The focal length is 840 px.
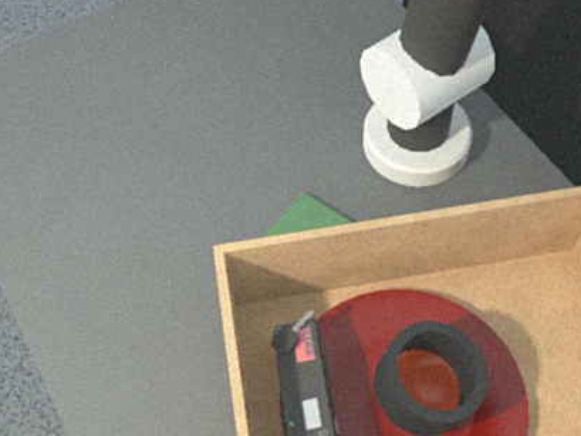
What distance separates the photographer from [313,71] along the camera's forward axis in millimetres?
1090

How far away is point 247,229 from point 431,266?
0.702 feet

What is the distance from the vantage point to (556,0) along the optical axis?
113.9 cm

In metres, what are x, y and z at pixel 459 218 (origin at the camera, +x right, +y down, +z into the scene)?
(0.168, 0.000, 0.831)

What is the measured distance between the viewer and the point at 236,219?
0.974m

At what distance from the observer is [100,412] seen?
2.815 feet

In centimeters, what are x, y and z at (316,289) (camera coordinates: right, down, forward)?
(2.8, 7.7, 90.9)

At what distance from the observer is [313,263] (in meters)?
0.860

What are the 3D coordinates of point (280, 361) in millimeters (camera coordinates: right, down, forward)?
(-10, 140, 819)

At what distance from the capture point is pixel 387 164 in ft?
3.179

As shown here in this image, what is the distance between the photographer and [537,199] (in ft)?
2.721

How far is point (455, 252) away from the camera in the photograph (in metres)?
0.890

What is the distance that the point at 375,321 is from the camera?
88.4 centimetres
